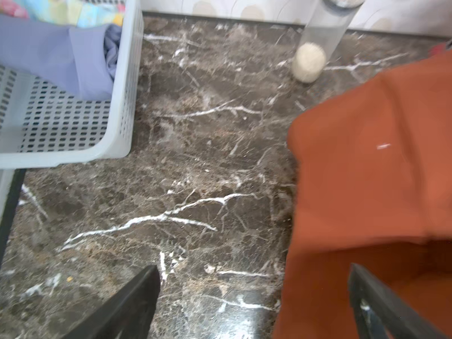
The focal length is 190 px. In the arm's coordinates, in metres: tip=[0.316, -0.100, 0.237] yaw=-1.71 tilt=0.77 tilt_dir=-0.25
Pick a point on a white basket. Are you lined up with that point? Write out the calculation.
White basket: pixel (45, 128)
Where the gripper would land if it went straight down: (238, 244)
Gap right in the picture: about -0.338 m
Gap up in the picture: about 0.182 m
Picture right, in the arm's axes = (cos(yaw), sin(yaw)) = (cos(-1.71), sin(-1.71)) = (-0.139, -0.990)
Picture up, in the arm's axes = (-sin(yaw), cos(yaw)) = (0.990, -0.139)
Move = gap right * picture right + gap up * picture up = -0.338 * (-0.139, -0.990) + 0.182 * (0.990, -0.139) = (0.227, 0.309) m
New position = tip + move = (0.316, -0.100) + (0.227, 0.309) = (0.543, 0.209) m
Distance to move = sqrt(0.227^2 + 0.309^2) = 0.383 m
Lined up (within 0.02 m)? 0.383 >= 0.02, so no
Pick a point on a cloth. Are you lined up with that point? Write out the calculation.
Cloth: pixel (66, 54)
Where the gripper would land if it went straight down: (238, 244)
Gap right in the picture: about -0.256 m
Gap up in the picture: about 0.251 m
Picture right, in the arm's axes = (cos(yaw), sin(yaw)) = (cos(-1.71), sin(-1.71)) = (-0.139, -0.990)
Picture up, in the arm's axes = (-sin(yaw), cos(yaw)) = (0.990, -0.139)
Move = gap right * picture right + gap up * picture up = -0.256 * (-0.139, -0.990) + 0.251 * (0.990, -0.139) = (0.284, 0.219) m
New position = tip + move = (0.316, -0.100) + (0.284, 0.219) = (0.600, 0.119) m
Distance to move = sqrt(0.284^2 + 0.219^2) = 0.359 m
Lined up (within 0.02 m)? 0.359 >= 0.02, so no
